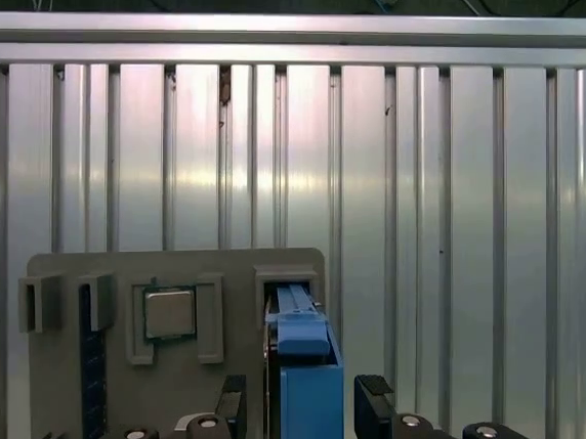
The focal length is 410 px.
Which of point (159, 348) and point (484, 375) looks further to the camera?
point (484, 375)

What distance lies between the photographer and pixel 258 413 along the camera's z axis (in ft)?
0.906

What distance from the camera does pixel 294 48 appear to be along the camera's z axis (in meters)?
0.296

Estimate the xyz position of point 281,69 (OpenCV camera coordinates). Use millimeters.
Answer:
(-9, -110, 299)

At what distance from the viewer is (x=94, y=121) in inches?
11.31

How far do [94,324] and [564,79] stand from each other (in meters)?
0.372

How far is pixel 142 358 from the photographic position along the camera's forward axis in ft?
0.865

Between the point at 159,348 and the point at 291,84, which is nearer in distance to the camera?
the point at 159,348

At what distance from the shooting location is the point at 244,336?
0.278m

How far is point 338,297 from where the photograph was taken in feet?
0.964

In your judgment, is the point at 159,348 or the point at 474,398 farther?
the point at 474,398

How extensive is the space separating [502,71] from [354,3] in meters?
0.988

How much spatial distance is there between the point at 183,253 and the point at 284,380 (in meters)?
0.169

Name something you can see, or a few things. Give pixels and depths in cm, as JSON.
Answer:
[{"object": "blue carrier", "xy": [309, 376], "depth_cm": 13.0}, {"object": "small square chip", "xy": [171, 312], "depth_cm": 26.8}]

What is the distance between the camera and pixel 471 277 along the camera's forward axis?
0.981 ft

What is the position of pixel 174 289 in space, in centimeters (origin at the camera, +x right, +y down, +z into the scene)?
(-8.0, 4.7, 27.1)

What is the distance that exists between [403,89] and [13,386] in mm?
353

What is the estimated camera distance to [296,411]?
129 millimetres
